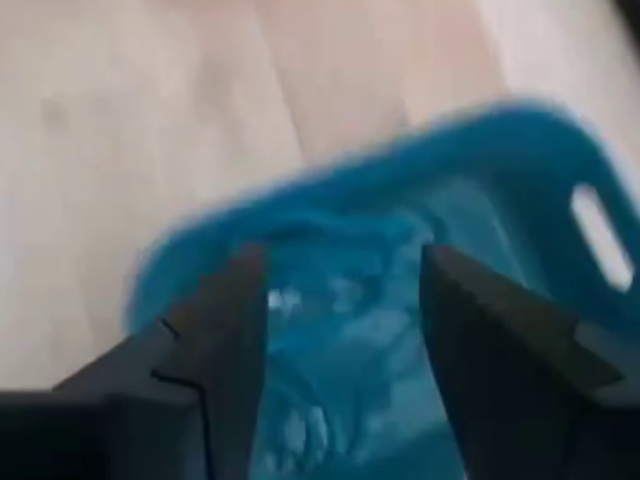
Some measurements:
[request] How much should the hand move up or down, in its own frame, to line up with the blue basket at (376, 315)? Tell me briefly.
[reply] A correction of 71 mm down.
[request] How much do the fingers need to go left or right to get in line with the blue basket at (376, 315)? Tell me briefly.
[reply] For the blue basket at (376, 315): 20 mm to the right.
[request] how far ahead along the gripper direction is the blue basket at (376, 315)
Tell me briefly.
[reply] About 89 mm along the axis.
